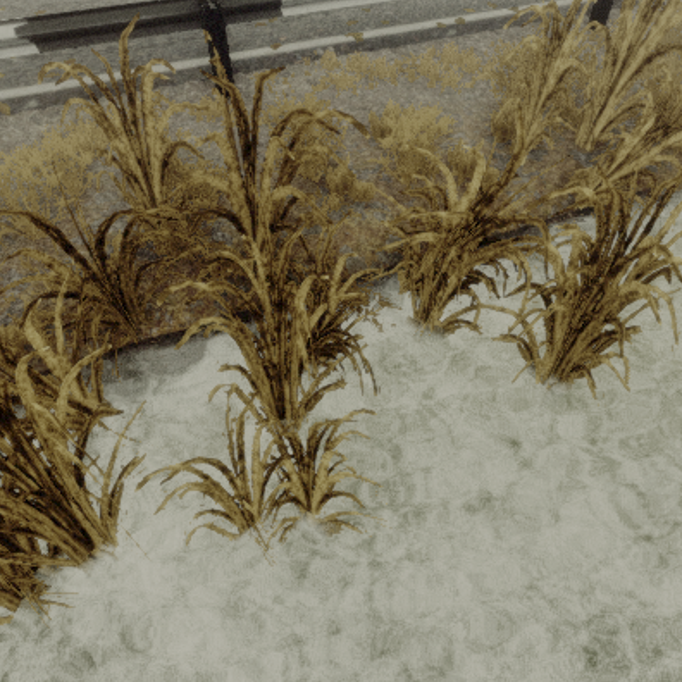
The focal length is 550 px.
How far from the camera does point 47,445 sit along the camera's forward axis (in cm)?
213

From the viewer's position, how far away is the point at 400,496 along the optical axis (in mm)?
3486

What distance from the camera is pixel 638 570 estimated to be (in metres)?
3.20

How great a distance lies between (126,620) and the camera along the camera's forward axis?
2991 millimetres

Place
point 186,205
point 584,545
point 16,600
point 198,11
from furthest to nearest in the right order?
point 198,11
point 186,205
point 584,545
point 16,600

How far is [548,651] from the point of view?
2.92m

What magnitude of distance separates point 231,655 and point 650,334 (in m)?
3.81

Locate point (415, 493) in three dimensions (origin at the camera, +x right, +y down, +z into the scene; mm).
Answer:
(475, 963, 3503)

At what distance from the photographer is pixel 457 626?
299cm

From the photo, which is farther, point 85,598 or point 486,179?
point 486,179

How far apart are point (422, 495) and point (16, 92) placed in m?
5.78

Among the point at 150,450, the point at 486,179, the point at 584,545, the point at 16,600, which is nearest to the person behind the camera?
the point at 16,600

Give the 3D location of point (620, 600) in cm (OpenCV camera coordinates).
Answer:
(156, 144, 309)

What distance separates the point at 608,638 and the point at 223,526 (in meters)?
2.22

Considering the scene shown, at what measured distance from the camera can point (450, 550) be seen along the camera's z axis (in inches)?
129

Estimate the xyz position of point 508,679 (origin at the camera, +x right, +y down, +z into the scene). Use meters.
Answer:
(0.86, 1.72, 2.83)

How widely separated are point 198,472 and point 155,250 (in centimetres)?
212

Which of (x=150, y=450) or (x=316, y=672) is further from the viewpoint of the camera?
(x=150, y=450)

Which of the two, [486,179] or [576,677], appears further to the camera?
[486,179]

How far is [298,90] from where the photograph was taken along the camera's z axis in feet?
20.0

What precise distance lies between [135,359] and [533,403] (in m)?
2.80

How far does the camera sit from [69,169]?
15.2ft

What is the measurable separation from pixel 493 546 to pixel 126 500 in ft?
7.39
